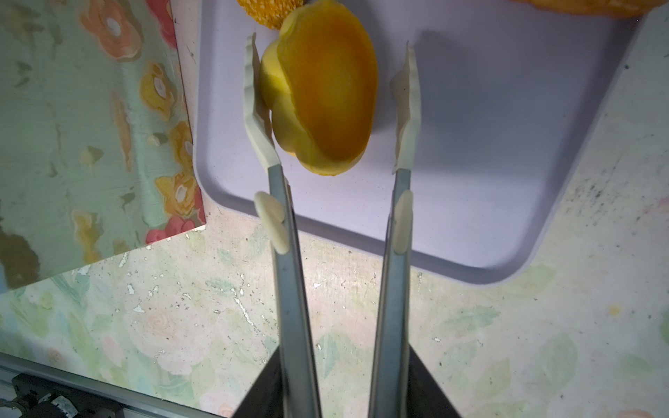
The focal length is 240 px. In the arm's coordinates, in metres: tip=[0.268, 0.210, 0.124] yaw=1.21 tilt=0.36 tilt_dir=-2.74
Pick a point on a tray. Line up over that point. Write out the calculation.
Tray: pixel (506, 180)
Where the gripper would land: (368, 259)
Error right in the image ~ 0.093 m
Error up in the image ~ 0.060 m
Image right, in the arm's axes = (cos(yaw), sin(yaw)) = (cos(1.21), sin(1.21)) = (0.353, 0.936)
Image up, in the arm's axes = (-sin(yaw), cos(yaw)) = (-0.936, 0.353)
Move = error right * image right + error up * image up = 0.093 * (0.353, 0.936) + 0.060 * (-0.936, 0.353) = (-0.023, 0.108) m
New position = tip + move = (0.268, 0.210) + (-0.023, 0.108) = (0.245, 0.318) m
Distance to move = sqrt((-0.023)**2 + 0.108**2) = 0.110 m
Lined up before the move (within 0.02 m)? 0.110 >= 0.02, so no
